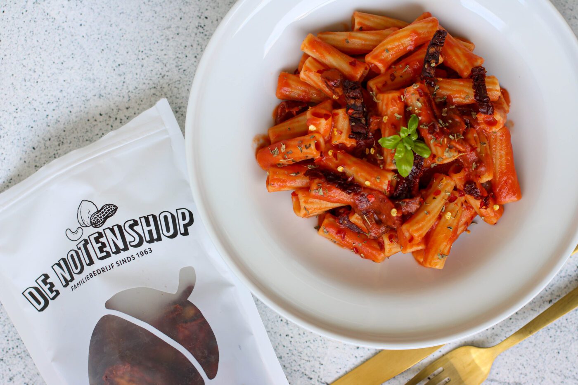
How distant is the herb garnish at (406,146) from point (169,202)? No need to be exact.
0.22 m

How distant is point (3,224) from point (48,147)? No need to be exact.
0.08 m

Of the two, the herb garnish at (406,146) and point (48,147), which is closest to the camera?
the herb garnish at (406,146)

Checking: how far is point (169,202) from my camera right now? No need to be exact.
0.47 m

How far does the camera sit from point (3,224)? No need to be exact.
0.46 m

please estimate depth for point (8,25)
No need to be exact.
0.47 m

